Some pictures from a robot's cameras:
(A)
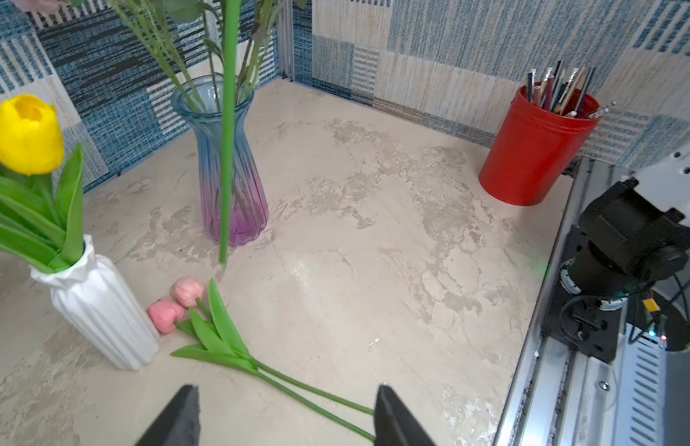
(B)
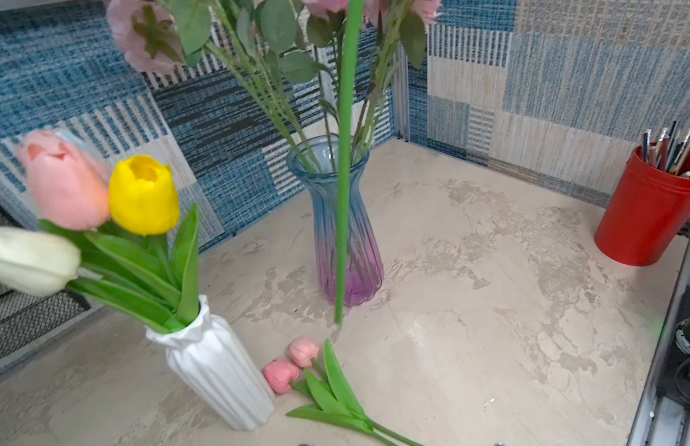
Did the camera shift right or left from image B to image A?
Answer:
Right
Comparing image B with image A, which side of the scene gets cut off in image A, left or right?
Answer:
Left
